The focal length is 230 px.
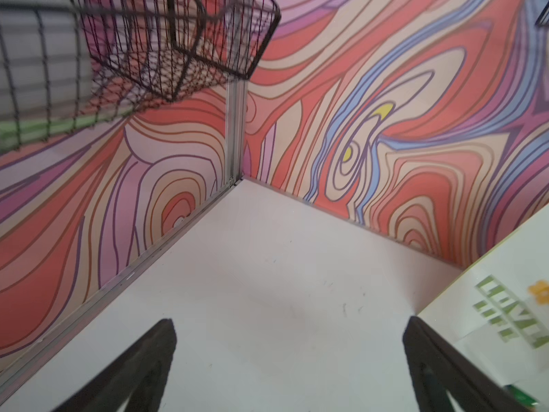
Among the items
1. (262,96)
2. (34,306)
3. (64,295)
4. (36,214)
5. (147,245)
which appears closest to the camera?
(36,214)

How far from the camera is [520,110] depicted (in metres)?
0.35

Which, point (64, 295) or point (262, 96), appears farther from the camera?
point (262, 96)

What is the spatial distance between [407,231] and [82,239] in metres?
0.61

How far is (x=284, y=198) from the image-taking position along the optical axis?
564 mm

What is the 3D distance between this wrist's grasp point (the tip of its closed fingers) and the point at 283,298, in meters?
0.29

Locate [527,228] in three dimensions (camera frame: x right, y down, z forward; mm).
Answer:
(278, 23, 239)

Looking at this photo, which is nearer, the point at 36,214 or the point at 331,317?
the point at 36,214

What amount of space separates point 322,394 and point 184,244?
0.986ft

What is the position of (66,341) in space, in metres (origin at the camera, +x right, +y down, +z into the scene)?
(-0.256, 0.155, 0.299)

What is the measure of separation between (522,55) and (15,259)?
71.5cm

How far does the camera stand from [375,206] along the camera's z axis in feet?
1.74

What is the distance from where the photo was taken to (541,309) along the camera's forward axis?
237 millimetres

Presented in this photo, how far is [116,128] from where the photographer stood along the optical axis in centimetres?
31.9

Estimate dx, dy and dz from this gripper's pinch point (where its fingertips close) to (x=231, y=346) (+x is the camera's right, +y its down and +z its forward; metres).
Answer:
(-0.060, 0.124, 0.217)

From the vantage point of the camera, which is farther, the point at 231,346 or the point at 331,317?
the point at 331,317

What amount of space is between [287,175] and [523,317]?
462 mm

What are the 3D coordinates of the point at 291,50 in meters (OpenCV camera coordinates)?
(0.035, -0.287, 0.450)

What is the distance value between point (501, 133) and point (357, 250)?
12.32 inches

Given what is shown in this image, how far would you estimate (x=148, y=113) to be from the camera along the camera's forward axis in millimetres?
355

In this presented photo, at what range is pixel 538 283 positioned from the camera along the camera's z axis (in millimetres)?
238

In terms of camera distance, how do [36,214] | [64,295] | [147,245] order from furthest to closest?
1. [147,245]
2. [64,295]
3. [36,214]

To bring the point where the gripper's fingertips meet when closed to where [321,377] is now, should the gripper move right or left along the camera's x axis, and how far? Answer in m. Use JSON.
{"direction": "right", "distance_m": 0.058}

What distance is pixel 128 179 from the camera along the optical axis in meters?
0.36

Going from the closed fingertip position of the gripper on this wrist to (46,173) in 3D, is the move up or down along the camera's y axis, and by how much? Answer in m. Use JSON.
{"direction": "up", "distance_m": 0.084}

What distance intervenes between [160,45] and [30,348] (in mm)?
401

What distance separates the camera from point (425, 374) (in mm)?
80
